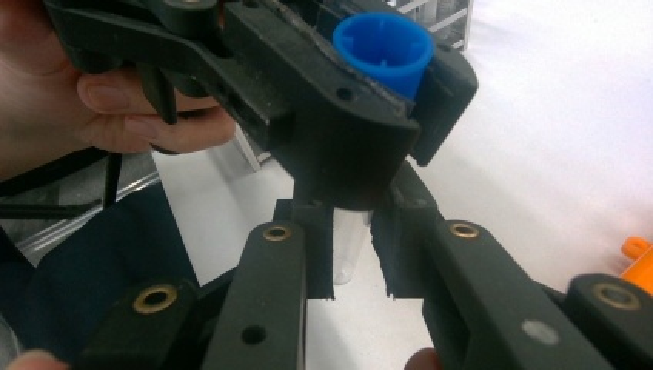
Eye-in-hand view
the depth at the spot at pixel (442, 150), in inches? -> Roughly 10.1 inches.
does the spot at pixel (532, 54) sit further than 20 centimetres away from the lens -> Yes.
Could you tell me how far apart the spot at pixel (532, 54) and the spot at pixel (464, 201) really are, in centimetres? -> Roughly 18.5 centimetres.
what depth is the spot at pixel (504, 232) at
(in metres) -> Roughly 0.206 metres.
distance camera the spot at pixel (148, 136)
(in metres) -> Roughly 0.142 metres.
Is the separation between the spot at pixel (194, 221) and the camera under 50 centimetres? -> Yes.
